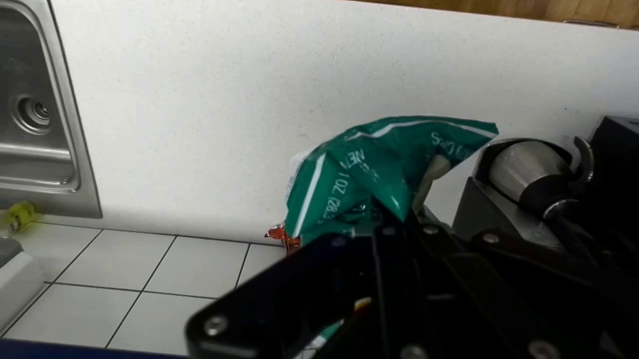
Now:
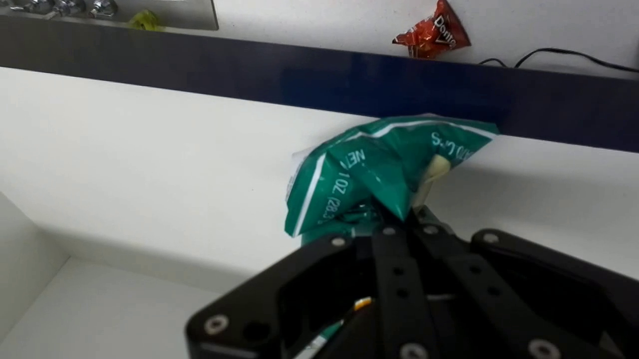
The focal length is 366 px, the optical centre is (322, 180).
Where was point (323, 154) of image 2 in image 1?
moved
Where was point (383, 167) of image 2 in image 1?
moved
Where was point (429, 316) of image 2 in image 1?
on the gripper
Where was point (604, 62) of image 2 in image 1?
hidden
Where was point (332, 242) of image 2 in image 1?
on the gripper
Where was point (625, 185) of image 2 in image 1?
out of view
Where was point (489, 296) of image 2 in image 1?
on the gripper
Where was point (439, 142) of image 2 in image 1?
moved
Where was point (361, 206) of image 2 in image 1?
moved
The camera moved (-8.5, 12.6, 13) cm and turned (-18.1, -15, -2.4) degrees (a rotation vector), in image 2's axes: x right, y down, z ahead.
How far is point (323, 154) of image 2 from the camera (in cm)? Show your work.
In image 1: it moved, so can't triangulate
Depth ≈ 14.1 cm
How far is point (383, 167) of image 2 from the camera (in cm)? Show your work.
In image 1: it moved, so can't triangulate
Depth ≈ 13.4 cm
